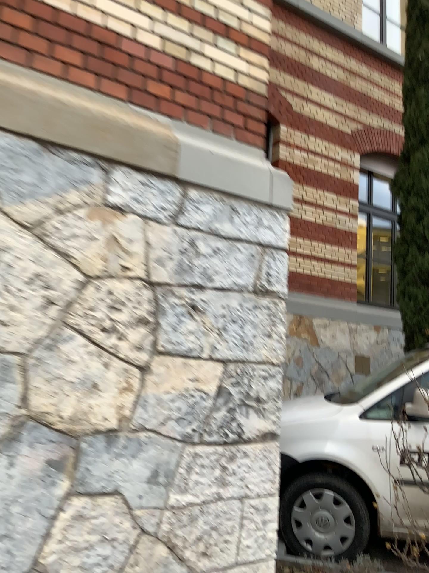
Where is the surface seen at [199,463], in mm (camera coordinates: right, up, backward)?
(-57, -703, -1829)

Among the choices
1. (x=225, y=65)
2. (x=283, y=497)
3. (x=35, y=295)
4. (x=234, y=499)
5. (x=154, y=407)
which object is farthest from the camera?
(x=283, y=497)

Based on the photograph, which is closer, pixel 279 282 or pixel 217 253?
pixel 217 253

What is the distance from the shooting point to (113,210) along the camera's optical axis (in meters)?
1.77

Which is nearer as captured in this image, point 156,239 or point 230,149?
point 156,239

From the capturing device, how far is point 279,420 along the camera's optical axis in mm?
3389

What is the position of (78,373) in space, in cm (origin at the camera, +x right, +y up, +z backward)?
(-46, -32, -163)

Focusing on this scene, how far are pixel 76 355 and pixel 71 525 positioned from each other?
1.81 feet

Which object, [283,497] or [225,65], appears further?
[283,497]

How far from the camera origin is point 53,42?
182 centimetres

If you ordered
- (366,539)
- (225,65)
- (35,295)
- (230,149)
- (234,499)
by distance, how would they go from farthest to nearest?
(366,539), (225,65), (230,149), (234,499), (35,295)

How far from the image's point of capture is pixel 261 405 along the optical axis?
2.03 metres

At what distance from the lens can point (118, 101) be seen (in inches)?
75.4

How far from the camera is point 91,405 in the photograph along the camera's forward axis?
5.37ft

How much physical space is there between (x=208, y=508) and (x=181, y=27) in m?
2.04

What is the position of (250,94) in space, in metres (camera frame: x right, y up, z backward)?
(0.18, 0.91, -2.32)

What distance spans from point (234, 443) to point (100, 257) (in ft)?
3.00

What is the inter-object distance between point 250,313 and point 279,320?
15 centimetres

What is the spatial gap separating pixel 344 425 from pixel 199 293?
1989 millimetres

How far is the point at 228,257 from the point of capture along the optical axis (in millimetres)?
2010

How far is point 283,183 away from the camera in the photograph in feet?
7.18

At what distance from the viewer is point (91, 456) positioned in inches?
63.9

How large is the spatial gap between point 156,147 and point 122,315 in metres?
0.67
